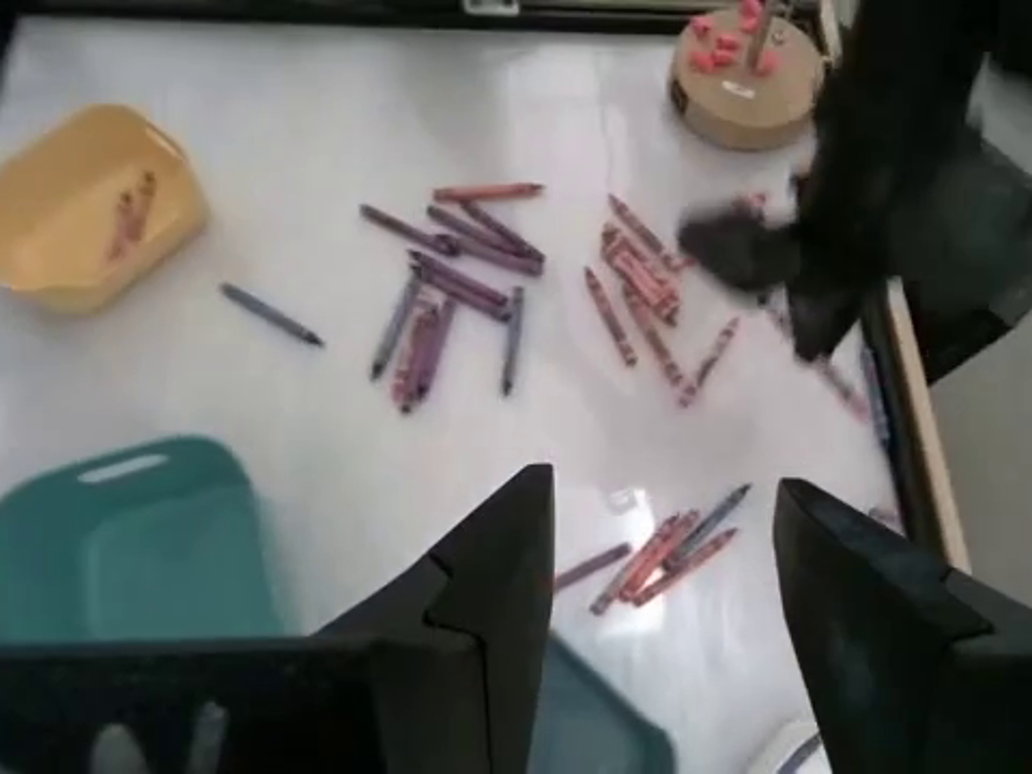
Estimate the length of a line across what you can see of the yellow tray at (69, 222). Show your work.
Real span ~ 12.6 cm
Opposite edges: (31, 144), (122, 291)
Span in the image = sqrt((122 - 31)**2 + (291 - 144)**2) = 173 px
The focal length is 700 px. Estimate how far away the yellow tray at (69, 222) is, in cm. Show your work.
Depth = focal length * real span / span in the image = 700 * 12.6 / 173 = 51.0 cm
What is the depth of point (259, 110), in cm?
60.9
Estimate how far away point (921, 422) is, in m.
0.545
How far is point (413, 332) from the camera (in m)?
0.549
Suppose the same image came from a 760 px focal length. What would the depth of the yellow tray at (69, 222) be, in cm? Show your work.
Depth = focal length * real span / span in the image = 760 * 12.6 / 173 = 55.4 cm
